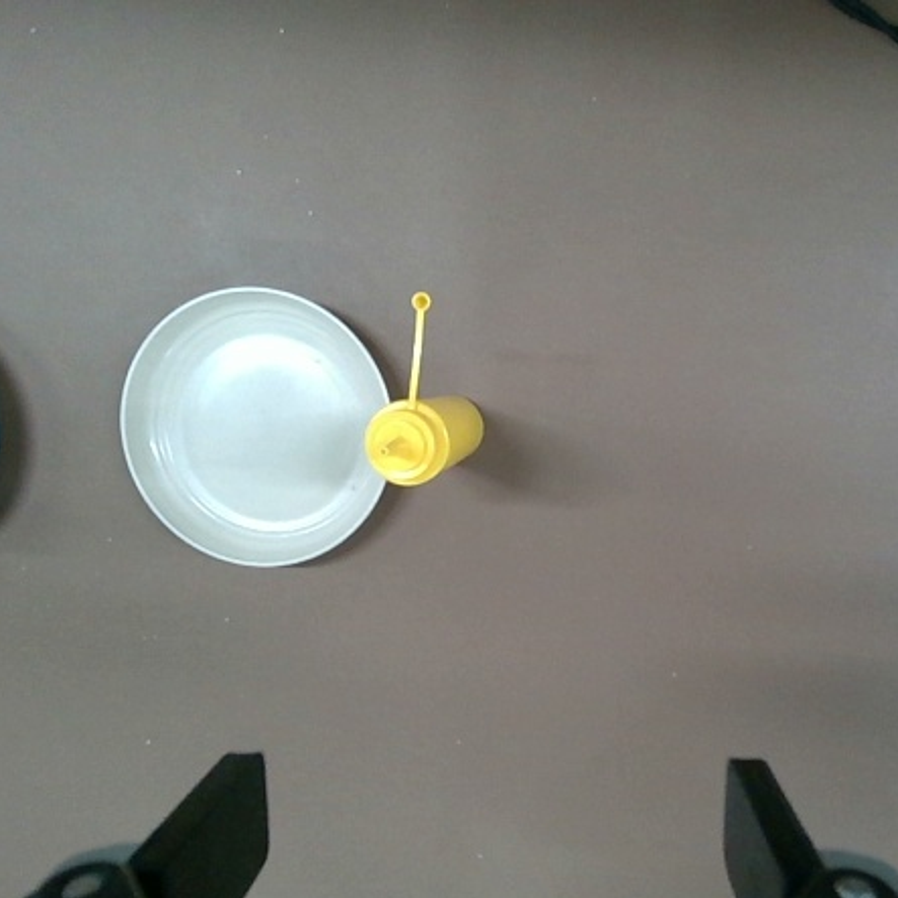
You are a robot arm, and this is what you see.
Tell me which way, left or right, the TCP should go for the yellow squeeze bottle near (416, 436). Left, I think.
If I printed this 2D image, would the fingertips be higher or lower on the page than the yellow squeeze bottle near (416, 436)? In the 2D image, the fingertips appear lower than the yellow squeeze bottle near (416, 436).
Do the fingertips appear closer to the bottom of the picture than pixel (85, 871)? No.
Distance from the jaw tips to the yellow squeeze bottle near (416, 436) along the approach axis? 270 mm forward.
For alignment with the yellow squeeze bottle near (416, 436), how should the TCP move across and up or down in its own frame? It's 61 mm left and 58 mm up.
